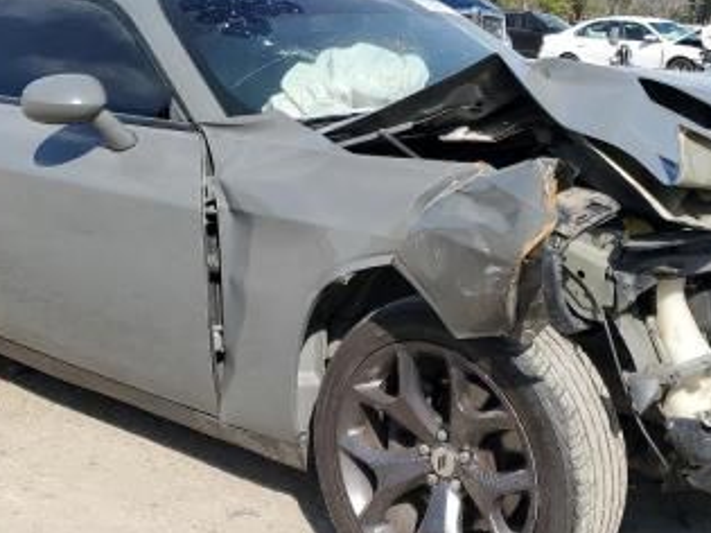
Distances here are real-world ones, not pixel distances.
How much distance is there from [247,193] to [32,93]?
65 cm

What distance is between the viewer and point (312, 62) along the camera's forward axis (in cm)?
358

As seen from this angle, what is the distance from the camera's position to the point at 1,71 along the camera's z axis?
13.1 feet

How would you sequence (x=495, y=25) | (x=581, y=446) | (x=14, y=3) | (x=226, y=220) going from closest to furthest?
1. (x=581, y=446)
2. (x=226, y=220)
3. (x=14, y=3)
4. (x=495, y=25)

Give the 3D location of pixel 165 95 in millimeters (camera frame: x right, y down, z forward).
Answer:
(-550, -496, 3361)

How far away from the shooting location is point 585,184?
285cm

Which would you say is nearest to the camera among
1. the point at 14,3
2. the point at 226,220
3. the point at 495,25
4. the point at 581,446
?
the point at 581,446

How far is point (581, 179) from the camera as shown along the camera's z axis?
9.37ft

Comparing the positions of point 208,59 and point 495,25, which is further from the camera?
point 495,25

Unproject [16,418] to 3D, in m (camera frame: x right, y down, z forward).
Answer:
(-1.26, 0.57, 4.31)

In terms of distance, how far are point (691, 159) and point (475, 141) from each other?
0.98 m

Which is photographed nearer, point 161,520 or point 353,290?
point 353,290

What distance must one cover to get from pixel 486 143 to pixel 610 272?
980 mm

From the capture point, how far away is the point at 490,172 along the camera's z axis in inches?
105

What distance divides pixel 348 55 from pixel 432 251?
1336mm

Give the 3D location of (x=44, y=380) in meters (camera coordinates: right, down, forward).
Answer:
(-1.27, 0.47, 4.72)

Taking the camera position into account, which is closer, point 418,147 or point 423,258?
point 423,258

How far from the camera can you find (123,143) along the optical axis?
10.8 ft

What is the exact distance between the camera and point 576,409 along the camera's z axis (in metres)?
2.55

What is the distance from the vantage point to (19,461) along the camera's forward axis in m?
3.93

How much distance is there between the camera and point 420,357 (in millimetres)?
2804

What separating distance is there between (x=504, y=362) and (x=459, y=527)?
0.49 metres

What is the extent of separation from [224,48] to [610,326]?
59.3 inches
